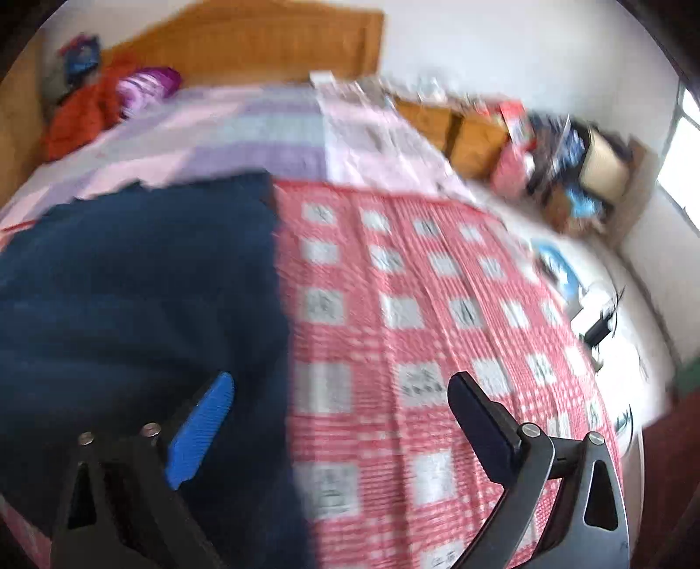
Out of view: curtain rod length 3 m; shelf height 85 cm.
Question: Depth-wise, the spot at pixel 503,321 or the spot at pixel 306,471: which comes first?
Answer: spot at pixel 306,471

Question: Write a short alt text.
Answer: Gripper fingers over a bed with dark fabric spread on a checked cover.

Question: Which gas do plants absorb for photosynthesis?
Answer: Carbon dioxide

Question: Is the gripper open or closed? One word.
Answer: Open

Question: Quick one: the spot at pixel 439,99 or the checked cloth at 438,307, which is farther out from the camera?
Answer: spot at pixel 439,99

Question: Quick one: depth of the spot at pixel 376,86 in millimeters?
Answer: 1298

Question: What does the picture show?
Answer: A bedroom seen from above two gripper fingers, with a dark navy cloth item laid on a bed that has a red and white checked cover.

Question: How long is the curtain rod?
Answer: 3 m

